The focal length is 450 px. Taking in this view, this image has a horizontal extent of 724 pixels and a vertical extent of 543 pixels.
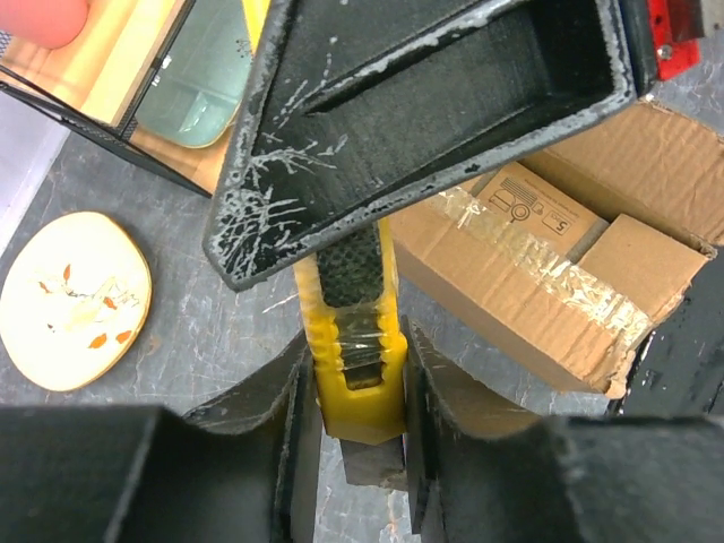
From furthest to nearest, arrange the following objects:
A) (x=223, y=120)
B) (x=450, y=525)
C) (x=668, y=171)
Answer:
1. (x=223, y=120)
2. (x=668, y=171)
3. (x=450, y=525)

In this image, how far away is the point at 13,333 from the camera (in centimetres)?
51.2

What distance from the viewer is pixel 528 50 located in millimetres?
81

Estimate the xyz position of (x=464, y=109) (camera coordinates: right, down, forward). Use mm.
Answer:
(18, -31, 83)

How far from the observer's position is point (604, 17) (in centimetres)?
6.9

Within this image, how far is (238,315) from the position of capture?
0.48 meters

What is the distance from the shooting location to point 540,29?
0.258ft

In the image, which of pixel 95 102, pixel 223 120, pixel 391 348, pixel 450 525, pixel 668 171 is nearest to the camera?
pixel 450 525

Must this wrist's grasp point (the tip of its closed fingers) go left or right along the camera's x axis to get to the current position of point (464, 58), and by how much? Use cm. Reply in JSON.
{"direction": "right", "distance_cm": 1.9}

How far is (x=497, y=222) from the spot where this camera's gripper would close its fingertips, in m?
0.17

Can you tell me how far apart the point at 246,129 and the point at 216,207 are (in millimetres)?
15

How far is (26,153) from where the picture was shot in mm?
568

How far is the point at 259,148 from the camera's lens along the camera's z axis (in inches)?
3.14

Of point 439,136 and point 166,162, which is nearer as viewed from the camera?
point 439,136

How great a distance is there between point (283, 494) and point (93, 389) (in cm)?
53.4

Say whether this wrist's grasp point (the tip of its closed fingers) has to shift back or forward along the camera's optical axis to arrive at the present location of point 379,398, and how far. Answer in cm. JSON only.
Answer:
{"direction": "back", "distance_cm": 3.3}

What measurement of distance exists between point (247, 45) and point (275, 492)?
0.55m

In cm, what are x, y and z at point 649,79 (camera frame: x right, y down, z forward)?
(4.6, -3.2, 7.2)

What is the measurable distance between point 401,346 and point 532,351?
210mm

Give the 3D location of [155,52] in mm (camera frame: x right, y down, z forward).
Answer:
(-175, -181, 360)

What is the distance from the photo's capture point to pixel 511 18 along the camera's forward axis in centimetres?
7.9

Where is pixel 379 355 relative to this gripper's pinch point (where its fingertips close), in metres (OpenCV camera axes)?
(0.004, 0.002, -0.038)

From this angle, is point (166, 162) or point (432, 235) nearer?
point (432, 235)

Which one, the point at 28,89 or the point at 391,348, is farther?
the point at 28,89

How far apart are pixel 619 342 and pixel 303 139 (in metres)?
0.25

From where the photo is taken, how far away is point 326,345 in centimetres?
11.0

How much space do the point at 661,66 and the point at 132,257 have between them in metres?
0.52
